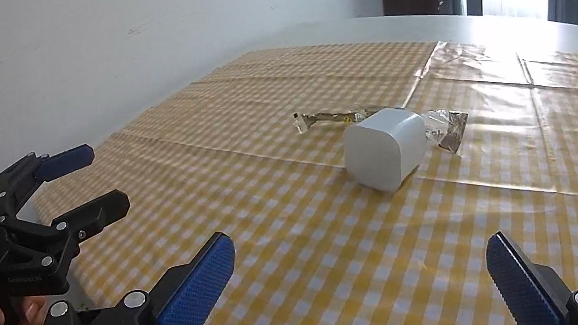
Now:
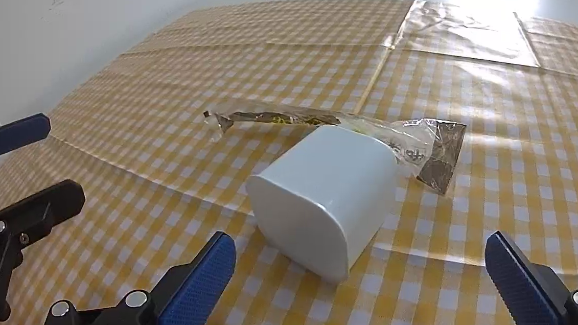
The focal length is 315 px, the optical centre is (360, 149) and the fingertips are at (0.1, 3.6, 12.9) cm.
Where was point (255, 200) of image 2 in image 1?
[347, 142]
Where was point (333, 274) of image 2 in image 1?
[391, 187]
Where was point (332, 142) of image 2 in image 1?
[391, 115]
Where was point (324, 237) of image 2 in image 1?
[388, 155]
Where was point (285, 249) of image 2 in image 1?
[361, 179]
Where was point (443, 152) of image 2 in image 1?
[455, 129]
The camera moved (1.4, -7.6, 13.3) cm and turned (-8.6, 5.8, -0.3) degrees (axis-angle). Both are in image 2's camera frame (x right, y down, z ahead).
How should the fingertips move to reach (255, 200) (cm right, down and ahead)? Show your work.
In image 1: (347, 142)
Lens distortion: small
Without the rotation = (347, 142) rotated by (8.6, -5.8, 0.3) degrees = (314, 94)
Parallax in y = 94 − 200 = -106 px
Pixels from centre = 94 − 149 = -55 px
Depth = (focal length × move down − pixels from centre × move ahead) ÷ parallax = (315 × (-7.6) − (-55) × 13.3) ÷ (-106) = (-2394 − (-731.5)) ÷ (-106) = -1662.5 ÷ (-106) = 15.7 cm
Right of the camera ≈ -5.5 cm
Down from the camera ≈ 2.7 cm
Offset = (right, down, depth) − fingertips = (-5.5, 2.7, 15.7) − (0.1, 3.6, 12.9) = (-5.6, -0.9, 2.8) cm
Between the fingers? no
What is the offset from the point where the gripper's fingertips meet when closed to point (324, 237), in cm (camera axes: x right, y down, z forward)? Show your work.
In image 1: (388, 155)
Lens distortion: small
Without the rotation = (388, 155) rotated by (8.6, -5.8, 0.3) degrees = (356, 108)
Parallax in y = 108 − 237 = -129 px
Pixels from centre = 108 − 149 = -41 px
Depth = (focal length × move down − pixels from centre × move ahead) ÷ parallax = (315 × (-7.6) − (-41) × 13.3) ÷ (-129) = (-2394 − (-545.3)) ÷ (-129) = -1848.7 ÷ (-129) = 14.3 cm
Right of the camera ≈ -1.7 cm
Down from the camera ≈ 4.2 cm
Offset = (right, down, depth) − fingertips = (-1.7, 4.2, 14.3) − (0.1, 3.6, 12.9) = (-1.8, 0.6, 1.4) cm
Between the fingers? maybe
